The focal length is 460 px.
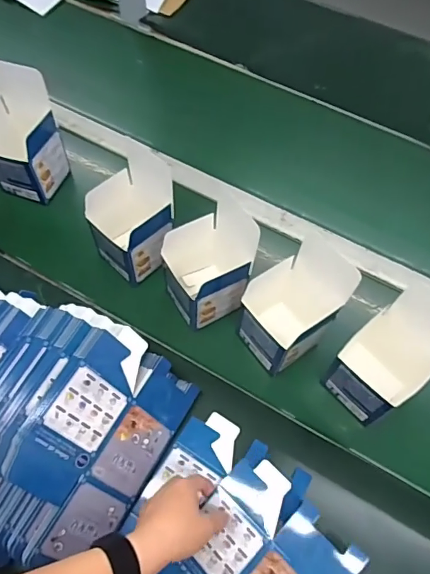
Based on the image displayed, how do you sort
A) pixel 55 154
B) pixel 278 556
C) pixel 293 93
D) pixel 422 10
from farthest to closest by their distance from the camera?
pixel 422 10 → pixel 293 93 → pixel 55 154 → pixel 278 556

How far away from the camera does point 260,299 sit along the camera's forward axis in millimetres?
642

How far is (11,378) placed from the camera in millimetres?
459

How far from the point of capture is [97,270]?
2.237 feet

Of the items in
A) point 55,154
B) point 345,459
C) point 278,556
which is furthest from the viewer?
point 55,154

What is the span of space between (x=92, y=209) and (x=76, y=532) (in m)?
0.373

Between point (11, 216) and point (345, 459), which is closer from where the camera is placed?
point (345, 459)

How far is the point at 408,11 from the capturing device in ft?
7.630

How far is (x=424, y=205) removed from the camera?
0.727 m

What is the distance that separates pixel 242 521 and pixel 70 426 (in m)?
0.212

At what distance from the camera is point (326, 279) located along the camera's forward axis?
0.519 m

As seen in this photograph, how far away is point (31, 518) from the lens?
1.497ft

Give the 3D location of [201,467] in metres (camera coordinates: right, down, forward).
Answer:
(-0.016, 0.212, 0.539)

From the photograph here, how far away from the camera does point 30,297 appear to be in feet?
1.705

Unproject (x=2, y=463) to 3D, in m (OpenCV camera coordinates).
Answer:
(-0.198, 0.165, 0.426)

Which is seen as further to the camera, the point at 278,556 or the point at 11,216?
the point at 11,216

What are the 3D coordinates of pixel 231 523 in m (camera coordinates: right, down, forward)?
(0.017, 0.255, 0.494)

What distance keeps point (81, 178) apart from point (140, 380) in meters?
0.389

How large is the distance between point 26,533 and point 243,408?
0.873 ft

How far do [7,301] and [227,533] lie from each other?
34.3 centimetres

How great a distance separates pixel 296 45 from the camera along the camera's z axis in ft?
2.829

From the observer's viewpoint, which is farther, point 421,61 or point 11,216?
point 421,61

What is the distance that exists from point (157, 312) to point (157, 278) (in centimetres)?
5.1
